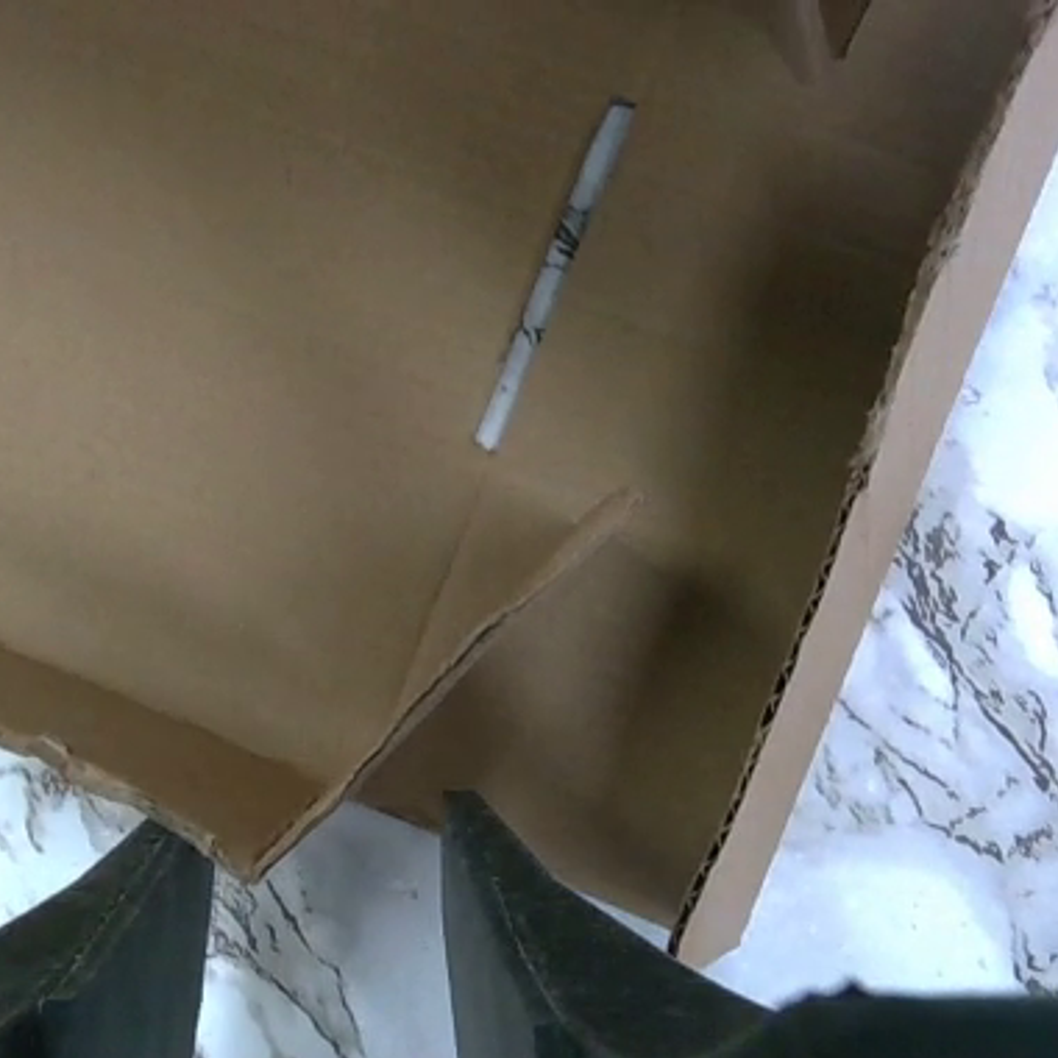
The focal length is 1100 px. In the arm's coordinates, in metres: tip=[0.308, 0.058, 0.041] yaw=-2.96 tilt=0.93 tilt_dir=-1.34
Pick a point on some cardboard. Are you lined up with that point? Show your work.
Cardboard: pixel (23, 354)
Going straight down, the gripper lands at: (338, 812)
Gap right in the image ~ -0.051 m
Gap up in the image ~ 0.075 m
Image right, in the arm's axes = (cos(yaw), sin(yaw)) = (cos(-2.96), sin(-2.96)) = (-0.984, -0.181)
Image up, in the arm's axes = (-sin(yaw), cos(yaw)) = (0.181, -0.984)
Move = gap right * image right + gap up * image up = -0.051 * (-0.984, -0.181) + 0.075 * (0.181, -0.984) = (0.064, -0.065) m
Target = tip + move = (0.308, 0.058) + (0.064, -0.065) = (0.372, -0.007) m
Length of the move = sqrt(0.064**2 + (-0.065)**2) = 0.091 m
Lined up (within 0.02 m)? 0.091 >= 0.02, so no
